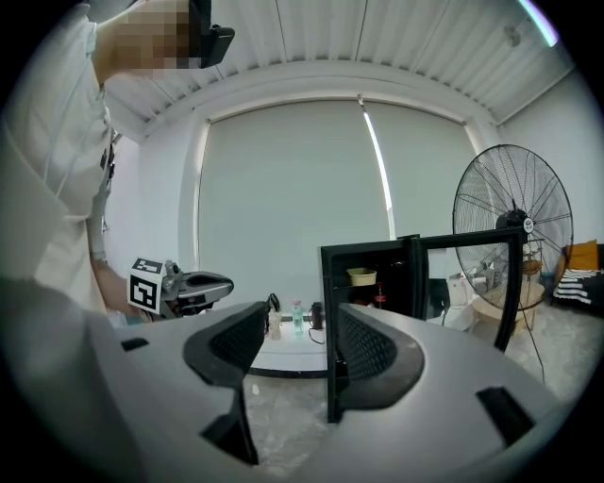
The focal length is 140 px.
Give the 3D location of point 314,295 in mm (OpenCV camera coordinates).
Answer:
(103, 466, 1108)

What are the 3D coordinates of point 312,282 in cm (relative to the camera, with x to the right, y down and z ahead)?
(8.7, 35.5, 111.5)

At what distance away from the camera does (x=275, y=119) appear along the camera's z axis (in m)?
1.238

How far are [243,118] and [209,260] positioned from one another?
158.7 cm

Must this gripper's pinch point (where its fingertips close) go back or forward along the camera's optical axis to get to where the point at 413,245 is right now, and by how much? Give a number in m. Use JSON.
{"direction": "forward", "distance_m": 0.361}

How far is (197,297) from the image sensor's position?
232 millimetres

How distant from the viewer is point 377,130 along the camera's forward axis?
3.793ft

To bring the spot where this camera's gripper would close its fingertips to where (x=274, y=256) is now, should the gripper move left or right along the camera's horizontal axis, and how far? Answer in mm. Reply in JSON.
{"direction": "left", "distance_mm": 221}

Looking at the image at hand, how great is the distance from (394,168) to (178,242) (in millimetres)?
2060

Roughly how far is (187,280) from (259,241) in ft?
3.007

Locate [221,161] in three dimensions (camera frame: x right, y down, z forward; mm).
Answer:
(-826, -785, 1245)

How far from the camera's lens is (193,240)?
119.3 centimetres

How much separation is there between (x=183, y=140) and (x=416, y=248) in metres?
2.037

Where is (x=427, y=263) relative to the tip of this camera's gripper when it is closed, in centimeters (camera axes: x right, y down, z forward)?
(46.8, 4.1, 31.7)

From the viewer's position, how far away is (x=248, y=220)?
1.182 metres

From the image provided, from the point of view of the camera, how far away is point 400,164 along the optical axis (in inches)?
44.19

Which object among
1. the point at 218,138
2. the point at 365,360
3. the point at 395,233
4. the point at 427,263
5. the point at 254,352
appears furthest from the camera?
the point at 218,138

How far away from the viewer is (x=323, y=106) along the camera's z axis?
1.215 meters

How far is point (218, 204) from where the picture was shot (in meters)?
1.215

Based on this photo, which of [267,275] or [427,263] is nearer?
[427,263]

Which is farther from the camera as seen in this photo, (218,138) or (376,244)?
(218,138)

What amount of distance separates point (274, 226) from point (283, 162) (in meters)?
0.592

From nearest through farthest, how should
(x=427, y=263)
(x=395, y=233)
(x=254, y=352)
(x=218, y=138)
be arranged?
(x=254, y=352)
(x=427, y=263)
(x=395, y=233)
(x=218, y=138)

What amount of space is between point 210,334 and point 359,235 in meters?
1.172

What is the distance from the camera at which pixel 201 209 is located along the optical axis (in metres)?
1.227

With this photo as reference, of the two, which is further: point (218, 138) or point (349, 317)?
point (218, 138)

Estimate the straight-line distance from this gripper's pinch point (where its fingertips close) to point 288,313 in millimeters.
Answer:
1163
